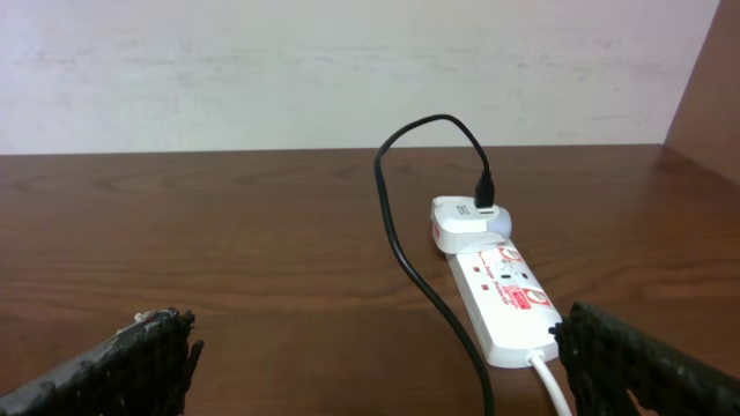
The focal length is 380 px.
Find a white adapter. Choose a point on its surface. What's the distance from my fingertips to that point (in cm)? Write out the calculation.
Where the fingertips would meet: at (365, 343), depth ≈ 9.5 cm
White adapter: at (512, 312), depth ≈ 28.7 cm
Forward = object depth - fingertip depth = 28.7 - 9.5 = 19.2 cm
Right of the fingertips ≈ 11.3 cm
Down from the fingertips ≈ 4.7 cm
Total distance = √(forward² + right² + down²) = √(19.2² + 11.3² + 4.7²) = 22.8 cm
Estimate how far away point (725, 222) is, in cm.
44.2
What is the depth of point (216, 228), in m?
0.428
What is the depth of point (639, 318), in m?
0.316
